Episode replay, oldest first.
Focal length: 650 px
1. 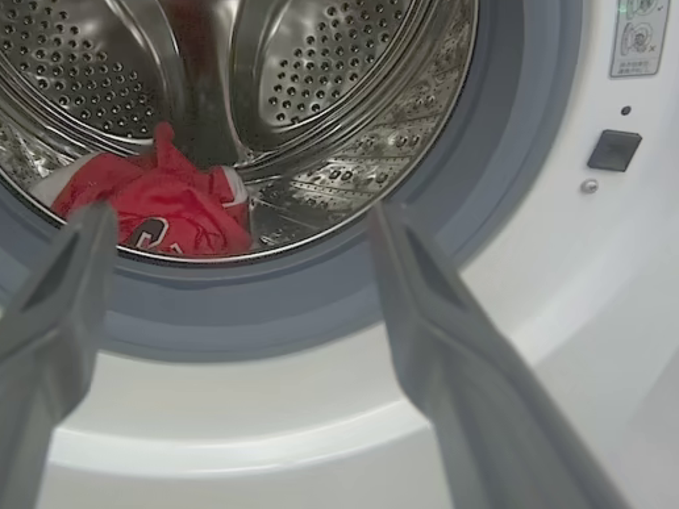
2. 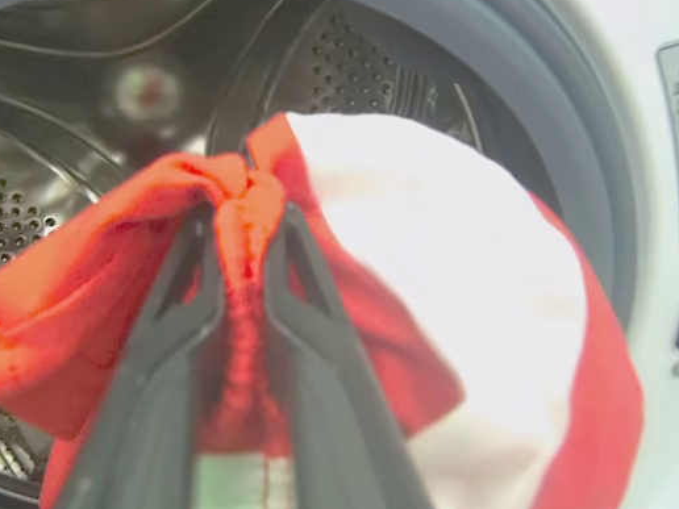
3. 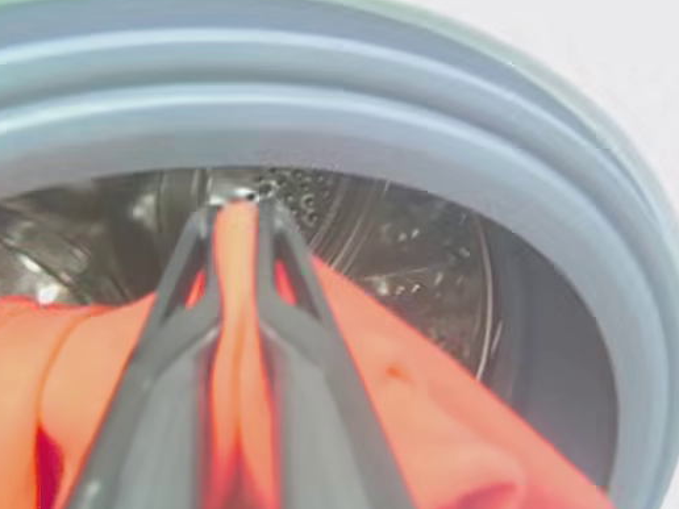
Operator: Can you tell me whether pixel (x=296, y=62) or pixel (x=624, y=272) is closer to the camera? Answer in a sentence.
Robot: In this photo, of pixel (x=296, y=62) and pixel (x=624, y=272), the one closer to the camera is pixel (x=296, y=62).
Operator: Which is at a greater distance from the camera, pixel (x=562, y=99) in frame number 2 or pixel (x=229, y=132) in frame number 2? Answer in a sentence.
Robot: Given pixel (x=562, y=99) in frame number 2 and pixel (x=229, y=132) in frame number 2, the farther one from the lens is pixel (x=229, y=132) in frame number 2.
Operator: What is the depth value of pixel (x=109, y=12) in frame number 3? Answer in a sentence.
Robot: Pixel (x=109, y=12) in frame number 3 lies at roughly 132 mm from the camera.
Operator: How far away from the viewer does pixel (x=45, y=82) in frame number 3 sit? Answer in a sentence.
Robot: The depth at pixel (x=45, y=82) in frame number 3 is 135 mm.
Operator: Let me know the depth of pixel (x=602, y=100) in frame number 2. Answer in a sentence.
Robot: Seen from the camera, pixel (x=602, y=100) in frame number 2 lies at a depth of 221 mm.
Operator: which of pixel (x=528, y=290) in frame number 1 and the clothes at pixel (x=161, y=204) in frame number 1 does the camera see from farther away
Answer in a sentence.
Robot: From the camera's viewpoint, the farther of pixel (x=528, y=290) in frame number 1 and the clothes at pixel (x=161, y=204) in frame number 1 is the clothes at pixel (x=161, y=204) in frame number 1.
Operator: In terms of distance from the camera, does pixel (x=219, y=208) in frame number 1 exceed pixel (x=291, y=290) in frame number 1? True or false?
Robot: true
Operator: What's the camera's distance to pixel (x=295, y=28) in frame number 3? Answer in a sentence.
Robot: Relative to the camera, pixel (x=295, y=28) in frame number 3 sits at a depth of 149 mm.
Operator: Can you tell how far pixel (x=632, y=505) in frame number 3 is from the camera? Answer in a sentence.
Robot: The picture puts pixel (x=632, y=505) in frame number 3 at a depth of 249 mm.
